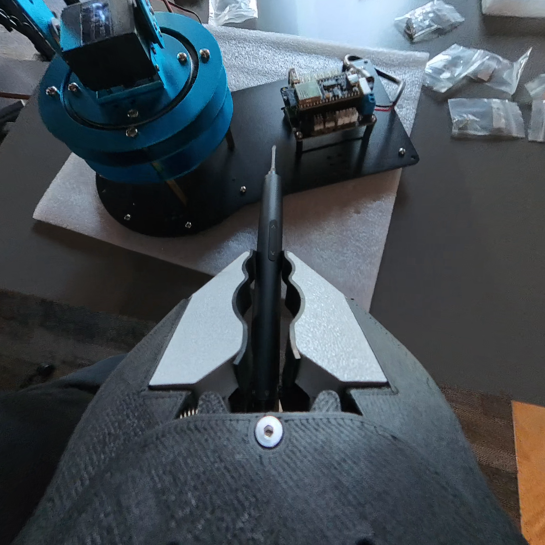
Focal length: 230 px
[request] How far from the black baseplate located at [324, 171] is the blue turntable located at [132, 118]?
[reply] Estimated: 14.2 cm.
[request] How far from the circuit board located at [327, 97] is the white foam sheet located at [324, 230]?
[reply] Estimated: 10.3 cm.
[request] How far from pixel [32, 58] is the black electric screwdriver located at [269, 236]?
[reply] Estimated: 311.6 cm.
